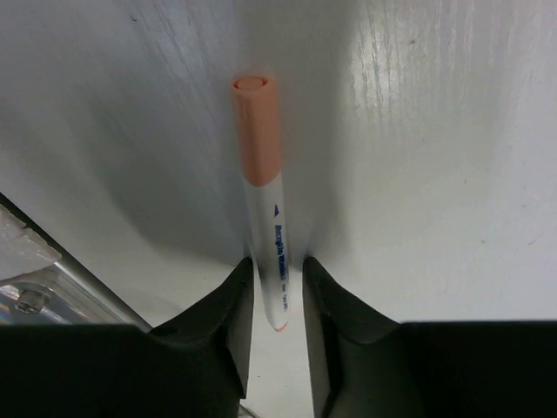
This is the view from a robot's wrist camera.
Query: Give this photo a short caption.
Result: Slim white stick with an orange end
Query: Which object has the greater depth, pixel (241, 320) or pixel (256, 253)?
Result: pixel (256, 253)
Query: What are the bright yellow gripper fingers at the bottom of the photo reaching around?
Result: The fingers are black, around a thin pen-like object.
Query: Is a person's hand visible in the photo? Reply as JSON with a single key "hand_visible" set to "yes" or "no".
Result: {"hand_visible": "no"}
